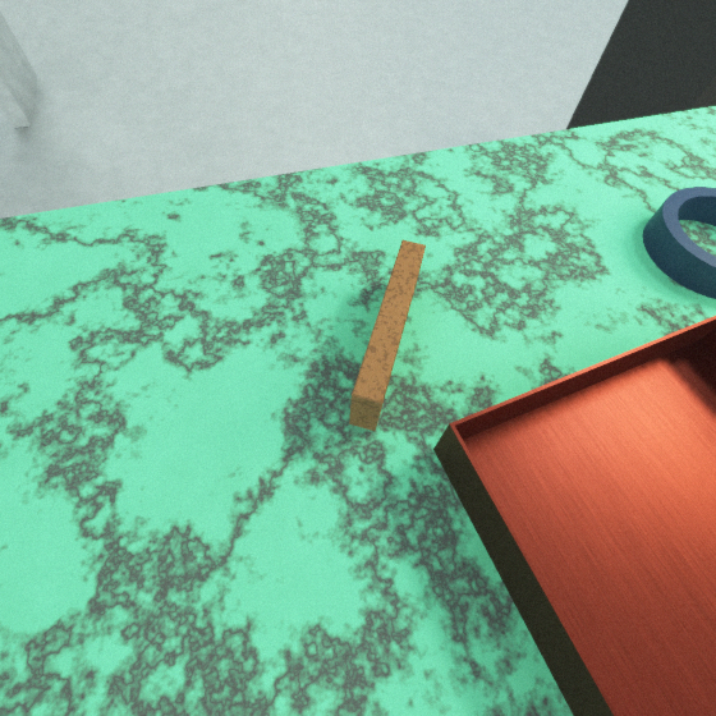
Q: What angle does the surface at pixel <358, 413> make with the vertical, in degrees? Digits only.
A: 0
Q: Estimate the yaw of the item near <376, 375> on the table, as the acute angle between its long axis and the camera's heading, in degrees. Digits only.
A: 11
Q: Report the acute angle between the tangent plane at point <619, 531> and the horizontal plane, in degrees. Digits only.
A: 0
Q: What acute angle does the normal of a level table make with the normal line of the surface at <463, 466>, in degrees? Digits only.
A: 90
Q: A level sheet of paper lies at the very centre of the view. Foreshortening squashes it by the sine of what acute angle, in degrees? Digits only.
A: 59
